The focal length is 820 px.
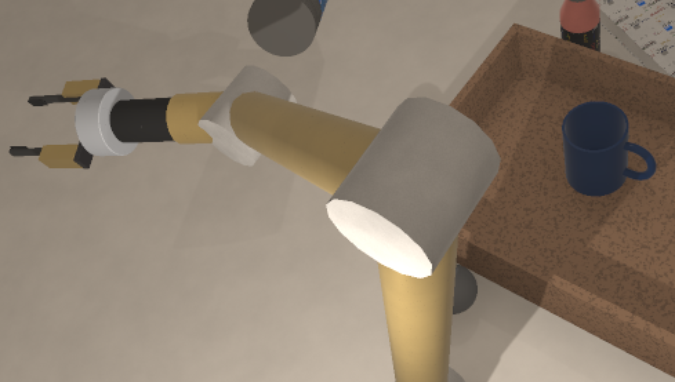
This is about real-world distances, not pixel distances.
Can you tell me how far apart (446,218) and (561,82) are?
29.24 inches

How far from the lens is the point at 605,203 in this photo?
948mm

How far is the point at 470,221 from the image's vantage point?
986 millimetres

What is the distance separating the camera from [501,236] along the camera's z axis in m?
0.962

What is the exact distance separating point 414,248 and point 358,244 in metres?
0.049

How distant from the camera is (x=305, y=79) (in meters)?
1.201

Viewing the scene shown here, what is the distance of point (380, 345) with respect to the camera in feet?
3.054

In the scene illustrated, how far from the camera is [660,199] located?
0.931 m

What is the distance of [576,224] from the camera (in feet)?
3.095

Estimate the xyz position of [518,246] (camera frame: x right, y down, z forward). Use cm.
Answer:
(21.2, 6.5, 94.9)

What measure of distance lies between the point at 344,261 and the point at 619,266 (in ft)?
1.066

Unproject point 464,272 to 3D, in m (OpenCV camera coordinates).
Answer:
(0.141, 0.090, 0.897)

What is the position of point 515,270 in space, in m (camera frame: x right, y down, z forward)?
(0.191, 0.086, 0.866)

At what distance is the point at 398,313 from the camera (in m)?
0.510

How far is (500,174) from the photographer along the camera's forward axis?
1011mm
